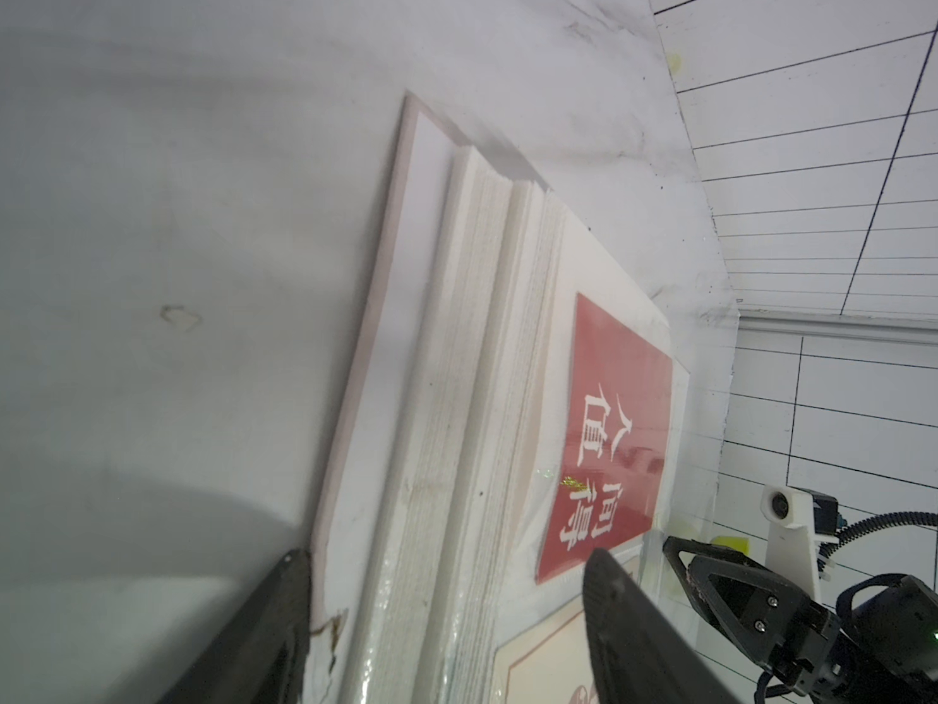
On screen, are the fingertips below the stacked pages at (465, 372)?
yes

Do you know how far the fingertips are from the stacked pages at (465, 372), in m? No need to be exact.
0.05 meters

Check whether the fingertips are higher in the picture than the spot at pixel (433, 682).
yes

